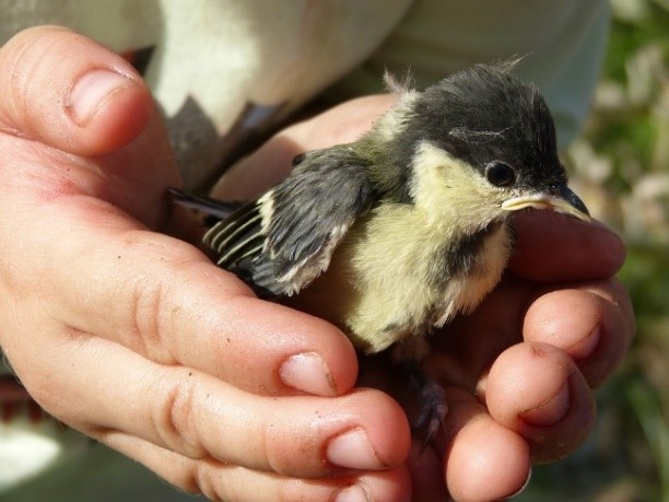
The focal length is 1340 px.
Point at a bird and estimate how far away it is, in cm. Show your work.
Position in the image: (405, 214)
Endpoints: (260, 296), (552, 126)
Span in the image = √((552 - 260)² + (296 - 126)²) = 338 px
Real span ≈ 5.8 cm
Depth = focal length × real span / span in the image = 1340 × 5.8 / 338 = 23.0 cm
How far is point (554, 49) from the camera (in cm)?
30.7
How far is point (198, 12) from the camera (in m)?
0.274
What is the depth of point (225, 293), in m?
0.207
